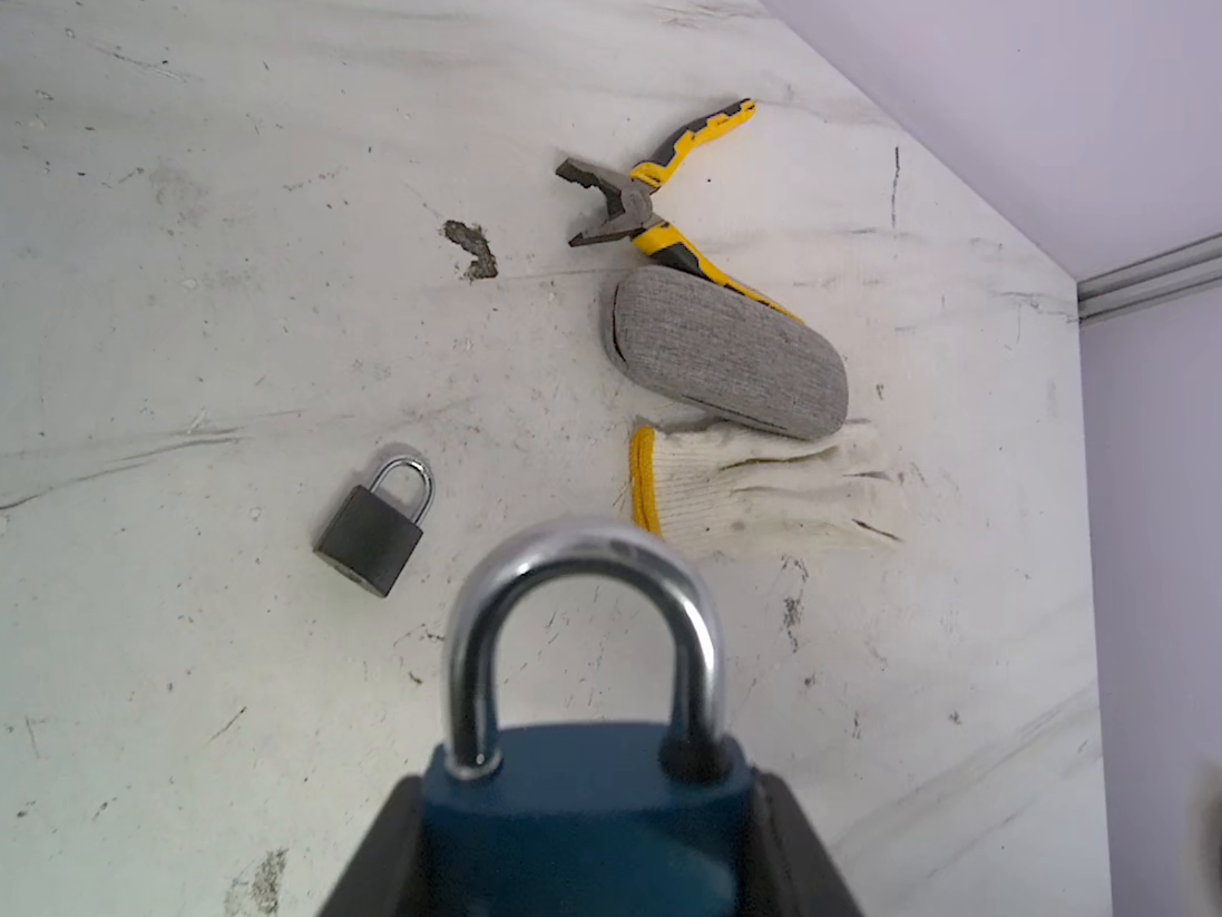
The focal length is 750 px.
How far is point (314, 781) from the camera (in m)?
0.270
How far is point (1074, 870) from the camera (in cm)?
52.2
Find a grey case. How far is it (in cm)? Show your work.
Position in the image: (705, 343)
Edges: (708, 408), (751, 300)
Apparent size = √((751 − 708)² + (408 − 300)²) = 116 px
Actual size ≈ 6.2 cm
Distance = focal length × actual size ÷ apparent size = 750 × 6.2 ÷ 116 = 40.1 cm
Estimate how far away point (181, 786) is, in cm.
24.8
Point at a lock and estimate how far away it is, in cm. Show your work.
Position in the image: (371, 538)
Edges: (347, 575), (418, 458)
Apparent size = √((418 − 347)² + (575 − 458)²) = 137 px
Actual size ≈ 5.4 cm
Distance = focal length × actual size ÷ apparent size = 750 × 5.4 ÷ 137 = 29.6 cm
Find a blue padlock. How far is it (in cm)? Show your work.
Position in the image: (586, 821)
Edges: (422, 794), (750, 794)
Apparent size = 750 − 422 = 328 px
Actual size ≈ 3.6 cm
Distance = focal length × actual size ÷ apparent size = 750 × 3.6 ÷ 328 = 8.2 cm
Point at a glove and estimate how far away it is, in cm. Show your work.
Position in the image: (735, 493)
Edges: (767, 435), (770, 556)
Apparent size = √((770 − 767)² + (556 − 435)²) = 121 px
Actual size ≈ 6.3 cm
Distance = focal length × actual size ÷ apparent size = 750 × 6.3 ÷ 121 = 39.0 cm
